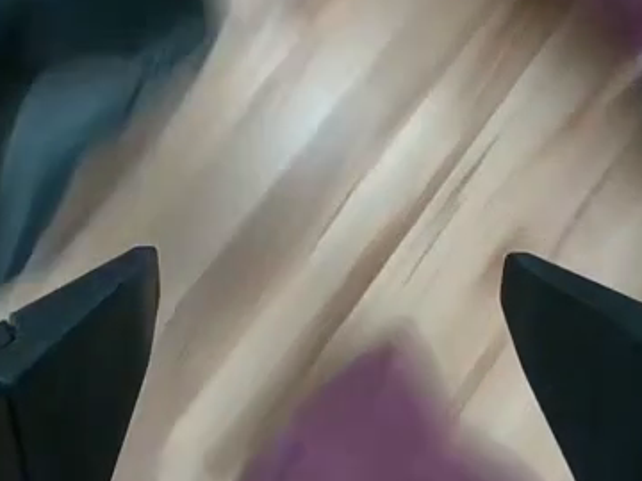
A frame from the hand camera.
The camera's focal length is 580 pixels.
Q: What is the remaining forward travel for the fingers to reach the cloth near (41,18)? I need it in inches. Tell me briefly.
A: The cloth near (41,18) lies ahead of the gripper tips, along the gripper axis, by 7.1in.
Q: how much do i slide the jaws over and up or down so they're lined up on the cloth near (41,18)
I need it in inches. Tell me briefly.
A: The end effector points straight at the cloth near (41,18) after shifting 5.0in left and 1.4in up.
